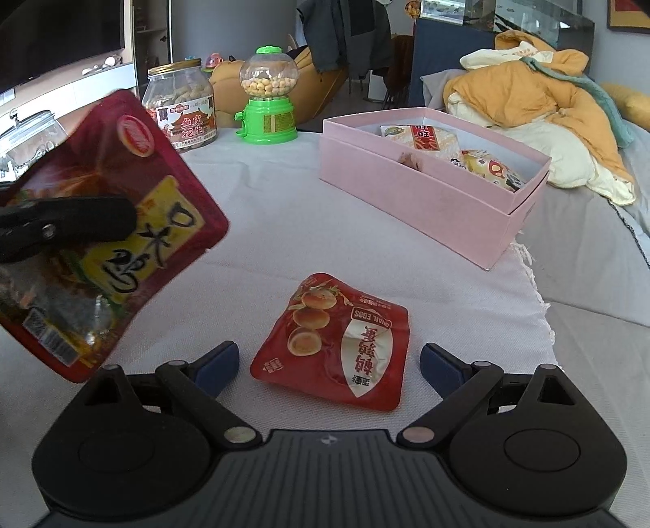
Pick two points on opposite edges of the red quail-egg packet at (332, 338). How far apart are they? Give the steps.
Real span ≈ 6.3 cm
Endpoints: (276, 322), (405, 359)
Apparent span = √((405 - 276)² + (359 - 322)²) = 134 px
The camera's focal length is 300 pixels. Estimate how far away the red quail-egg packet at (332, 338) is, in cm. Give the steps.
Distance = focal length × real span / apparent span = 300 × 6.3 / 134 = 14.1 cm
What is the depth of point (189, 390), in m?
0.070
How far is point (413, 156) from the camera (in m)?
0.222
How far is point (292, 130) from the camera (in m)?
0.421
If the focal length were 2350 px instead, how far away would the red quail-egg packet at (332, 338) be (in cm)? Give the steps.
Distance = focal length × real span / apparent span = 2350 × 6.3 / 134 = 110.5 cm
